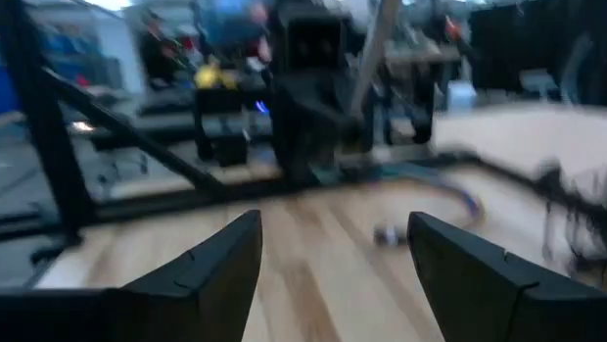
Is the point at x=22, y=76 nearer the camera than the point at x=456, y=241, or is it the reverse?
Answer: the point at x=456, y=241
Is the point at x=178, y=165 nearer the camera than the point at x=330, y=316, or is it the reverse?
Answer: the point at x=330, y=316
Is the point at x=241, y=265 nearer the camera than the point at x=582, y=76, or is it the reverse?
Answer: the point at x=241, y=265
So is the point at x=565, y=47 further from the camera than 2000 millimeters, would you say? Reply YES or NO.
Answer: YES
